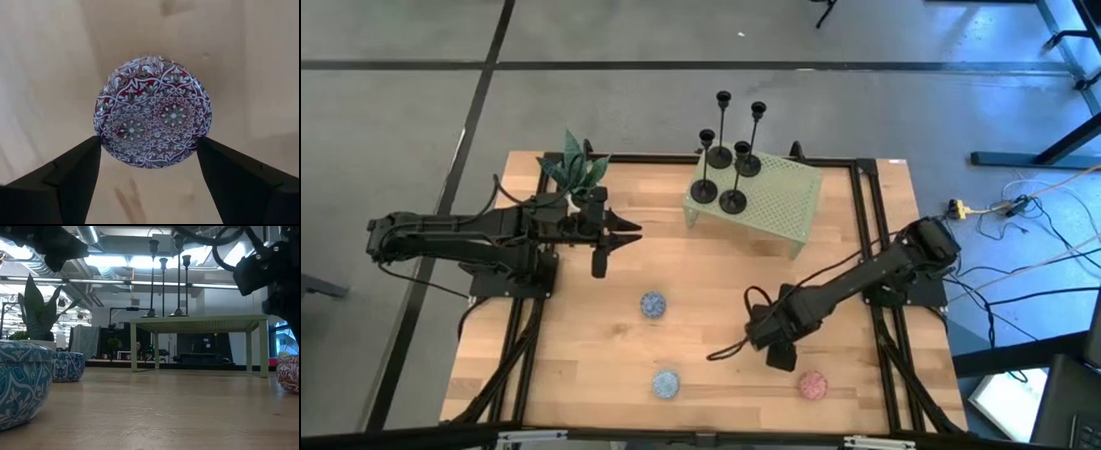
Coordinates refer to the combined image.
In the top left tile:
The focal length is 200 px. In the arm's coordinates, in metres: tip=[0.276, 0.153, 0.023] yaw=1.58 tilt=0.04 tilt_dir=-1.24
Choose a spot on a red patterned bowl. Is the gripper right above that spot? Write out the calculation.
Red patterned bowl: pixel (152, 112)
Spot straight below the gripper: (152, 144)
Error right in the picture ≈ -0.002 m
Error up in the picture ≈ 0.020 m
Picture right, in the arm's axes = (cos(yaw), sin(yaw)) = (cos(1.58), sin(1.58)) = (-0.009, 1.000)
Picture up, in the arm's axes = (-sin(yaw), cos(yaw)) = (-1.000, -0.009)
Move = error right · picture right + error up · picture up = -0.002 · (-0.009, 1.000) + 0.020 · (-1.000, -0.009) = (-0.020, -0.002) m
Goal = tip + move = (0.276, 0.153) + (-0.020, -0.002) = (0.256, 0.151) m
Length of the move = √((-0.020)² + (-0.002)²) = 0.02010 m
Lined up (within 0.02 m)? 0.02010 ≥ 0.02, so no
